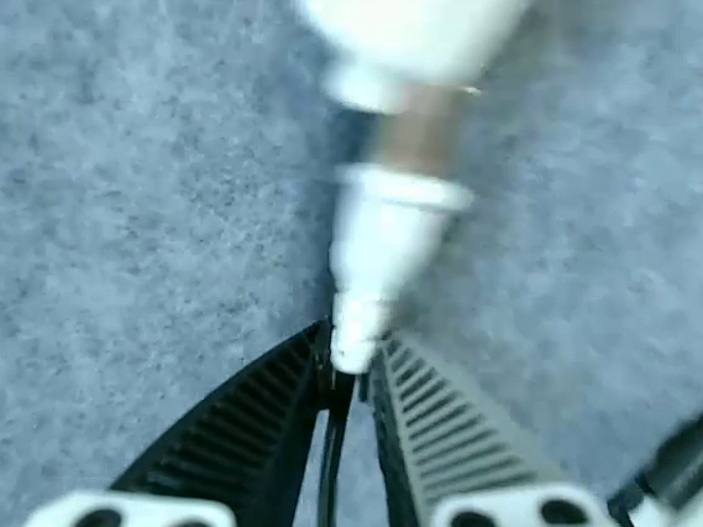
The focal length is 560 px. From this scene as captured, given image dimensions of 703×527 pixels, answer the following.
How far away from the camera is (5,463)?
149 mm

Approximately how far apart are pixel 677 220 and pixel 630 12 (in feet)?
0.149

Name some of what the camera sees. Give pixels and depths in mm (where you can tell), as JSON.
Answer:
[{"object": "outlet socket", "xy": [412, 15]}, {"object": "two-prong plug", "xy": [381, 243], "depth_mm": 101}, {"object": "prongs", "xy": [418, 137], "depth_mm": 93}]

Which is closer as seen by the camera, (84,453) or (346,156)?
(346,156)

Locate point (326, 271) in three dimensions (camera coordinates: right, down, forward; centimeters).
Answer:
(-0.6, 0.2, 12.4)

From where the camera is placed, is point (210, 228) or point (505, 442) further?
point (210, 228)

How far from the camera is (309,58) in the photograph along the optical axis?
0.104m

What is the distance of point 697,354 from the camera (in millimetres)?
136

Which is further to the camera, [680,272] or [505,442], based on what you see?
[680,272]

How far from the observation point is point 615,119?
110 mm

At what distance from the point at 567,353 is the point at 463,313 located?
1.14 inches

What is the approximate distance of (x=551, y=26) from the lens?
10.1 cm

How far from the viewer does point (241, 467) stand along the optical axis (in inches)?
3.50

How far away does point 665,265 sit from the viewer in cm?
12.5

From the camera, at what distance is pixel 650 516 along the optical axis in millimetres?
153

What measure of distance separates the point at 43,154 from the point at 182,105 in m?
0.030

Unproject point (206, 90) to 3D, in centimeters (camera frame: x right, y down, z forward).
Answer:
(-2.7, -3.3, 10.6)

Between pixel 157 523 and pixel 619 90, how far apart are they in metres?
0.107
